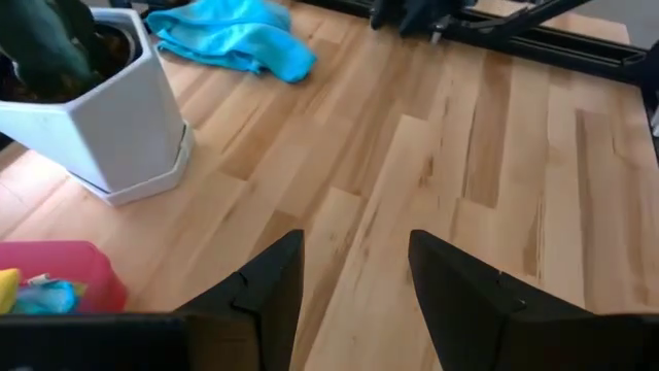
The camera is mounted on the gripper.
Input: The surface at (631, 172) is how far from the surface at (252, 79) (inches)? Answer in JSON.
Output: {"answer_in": 19.6}
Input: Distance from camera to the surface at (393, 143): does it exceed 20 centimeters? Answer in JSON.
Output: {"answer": true}
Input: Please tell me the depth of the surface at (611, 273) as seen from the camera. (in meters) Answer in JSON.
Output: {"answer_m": 0.326}
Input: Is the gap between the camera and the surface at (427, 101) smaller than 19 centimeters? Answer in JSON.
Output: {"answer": false}
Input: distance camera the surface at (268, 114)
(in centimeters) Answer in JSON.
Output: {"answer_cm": 42.7}
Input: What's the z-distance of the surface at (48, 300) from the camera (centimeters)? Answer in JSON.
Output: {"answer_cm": 22.9}
